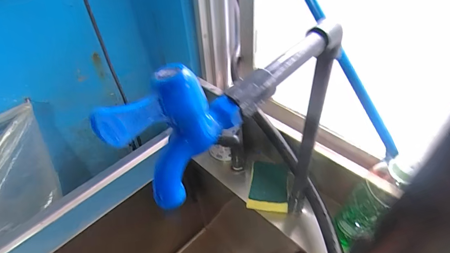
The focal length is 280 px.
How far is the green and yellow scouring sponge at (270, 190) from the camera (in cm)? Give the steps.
Edges: (267, 161), (267, 211)
True size ≈ 9.5 cm
Size in pixels = 211 - 161 = 50 px
Distance = focal length * true size / size in pixels = 280 * 9.5 / 50 = 53.2 cm
